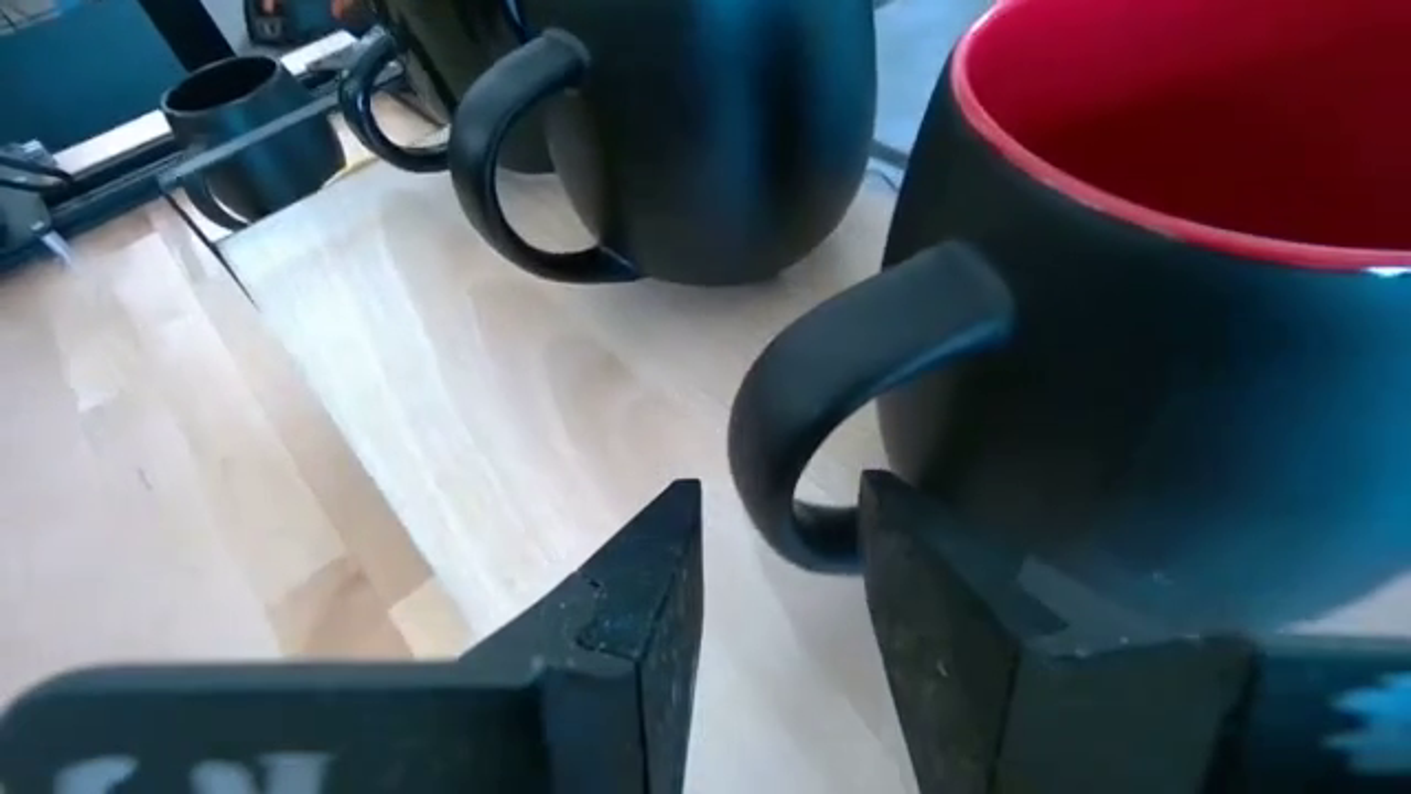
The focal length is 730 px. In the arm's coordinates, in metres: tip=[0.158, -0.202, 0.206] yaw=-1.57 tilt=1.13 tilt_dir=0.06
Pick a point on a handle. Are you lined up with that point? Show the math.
Handle: pixel (922, 316)
Where the gripper would land, going straight down: (776, 521)
Gap right in the image: about 0.022 m
Gap up in the image: about 0.016 m
Image right, in the arm's axes = (cos(yaw), sin(yaw)) = (cos(-1.57), sin(-1.57)) = (0.001, -1.000)
Image up, in the arm's axes = (-sin(yaw), cos(yaw)) = (1.000, 0.001)
Move = gap right * image right + gap up * image up = 0.022 * (0.001, -1.000) + 0.016 * (1.000, 0.001) = (0.016, -0.022) m
Goal = tip + move = (0.158, -0.202) + (0.016, -0.022) = (0.174, -0.224) m
Length of the move = sqrt(0.016^2 + (-0.022)^2) = 0.027 m
Lined up (within 0.02 m)? 0.027 >= 0.02, so no
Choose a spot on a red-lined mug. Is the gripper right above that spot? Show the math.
Red-lined mug: pixel (1125, 338)
Where the gripper would land, going straight down: (776, 521)
Gap right in the image: about 0.045 m
Gap up in the image: about 0.005 m
Image right, in the arm's axes = (cos(yaw), sin(yaw)) = (cos(-1.57), sin(-1.57)) = (0.001, -1.000)
Image up, in the arm's axes = (-sin(yaw), cos(yaw)) = (1.000, 0.001)
Move = gap right * image right + gap up * image up = 0.045 * (0.001, -1.000) + 0.005 * (1.000, 0.001) = (0.005, -0.045) m
Goal = tip + move = (0.158, -0.202) + (0.005, -0.045) = (0.163, -0.247) m
Length of the move = sqrt(0.005^2 + (-0.045)^2) = 0.045 m
Lined up (within 0.02 m)? 0.045 >= 0.02, so no
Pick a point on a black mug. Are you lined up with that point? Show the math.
Black mug: pixel (708, 95)
Where the gripper would land, going straight down: (776, 521)
Gap right in the image: about -0.008 m
Gap up in the image: about 0.117 m
Image right, in the arm's axes = (cos(yaw), sin(yaw)) = (cos(-1.57), sin(-1.57)) = (0.001, -1.000)
Image up, in the arm's axes = (-sin(yaw), cos(yaw)) = (1.000, 0.001)
Move = gap right * image right + gap up * image up = -0.008 * (0.001, -1.000) + 0.117 * (1.000, 0.001) = (0.117, 0.008) m
Goal = tip + move = (0.158, -0.202) + (0.117, 0.008) = (0.275, -0.194) m
Length of the move = sqrt(0.117^2 + 0.008^2) = 0.117 m
Lined up (within 0.02 m)? 0.117 >= 0.02, so no
